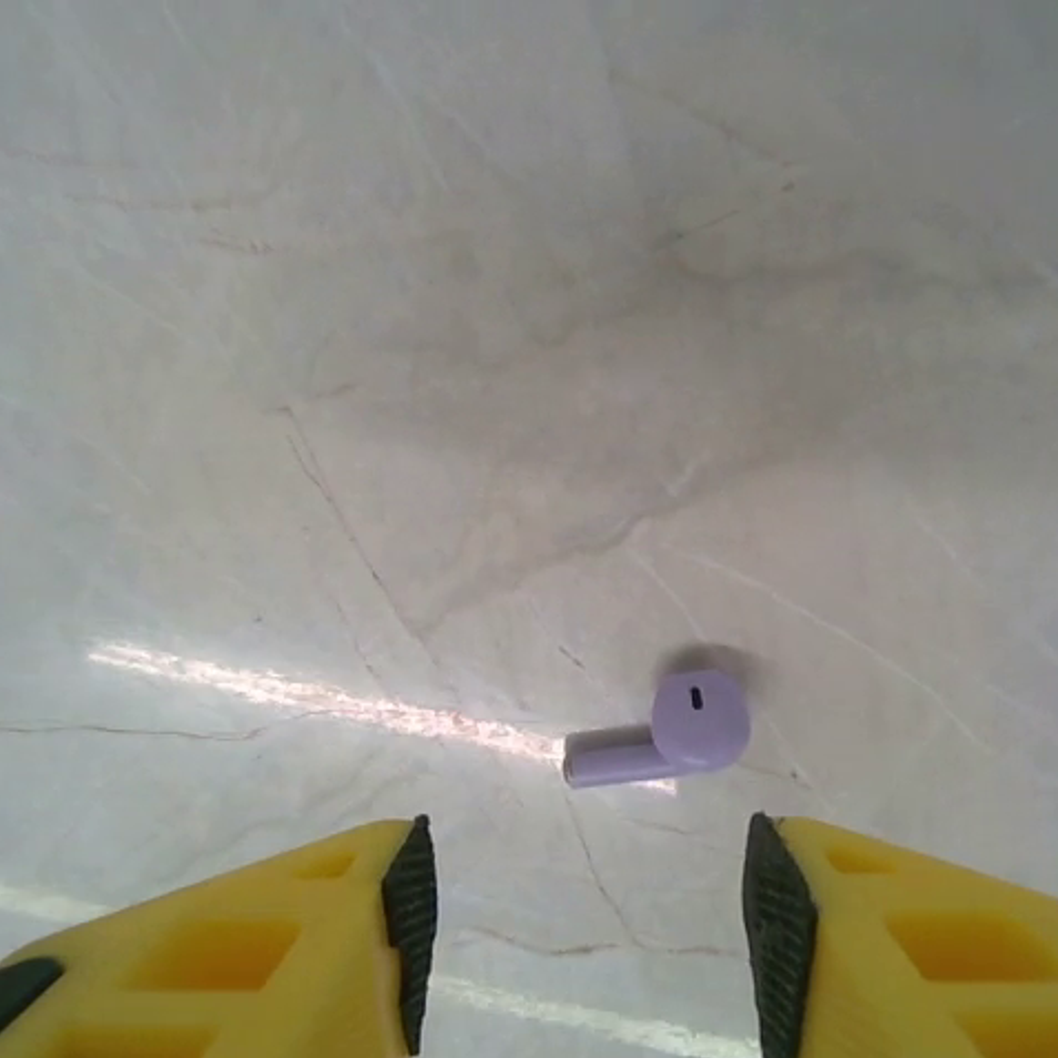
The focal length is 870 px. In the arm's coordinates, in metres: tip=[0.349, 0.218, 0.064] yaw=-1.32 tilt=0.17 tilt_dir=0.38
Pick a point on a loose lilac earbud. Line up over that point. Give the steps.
Loose lilac earbud: pixel (664, 735)
Where the gripper would land: (593, 656)
Offset right in the image ≈ 0.012 m
Offset up in the image ≈ -0.011 m
Image right, in the arm's axes = (cos(yaw), sin(yaw)) = (cos(-1.32), sin(-1.32)) = (0.248, -0.969)
Image up, in the arm's axes = (-sin(yaw), cos(yaw)) = (0.969, 0.248)
Move = offset right * image right + offset up * image up = 0.012 * (0.248, -0.969) + (-0.011) * (0.969, 0.248) = (-0.008, -0.014) m
New position = tip + move = (0.349, 0.218) + (-0.008, -0.014) = (0.341, 0.204) m
Length of the move = sqrt((-0.008)^2 + (-0.014)^2) = 0.016 m
Lined up before the move (within 0.02 m)? 0.016 < 0.02, so yes
